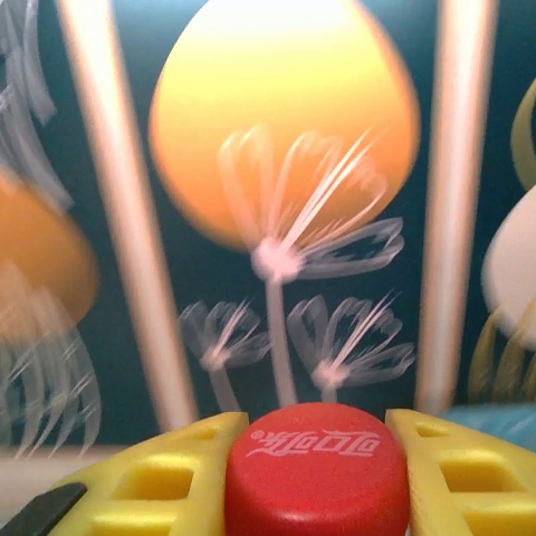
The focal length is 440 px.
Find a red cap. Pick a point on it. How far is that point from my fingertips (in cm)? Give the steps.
Where the fingertips would meet: pixel (315, 435), depth ≈ 9.3 cm
Red cap: pixel (317, 469), depth ≈ 6.6 cm
Forward = object depth − fingertip depth = 6.6 − 9.3 = -2.7 cm
Right of the fingertips ≈ 0.0 cm
Down from the fingertips ≈ -0.5 cm
Total distance = √(forward² + right² + down²) = √((-2.7)² + 0.0² + (-0.5)²) = 2.7 cm
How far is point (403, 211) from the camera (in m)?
0.476
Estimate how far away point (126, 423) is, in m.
0.621
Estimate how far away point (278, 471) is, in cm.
6.7
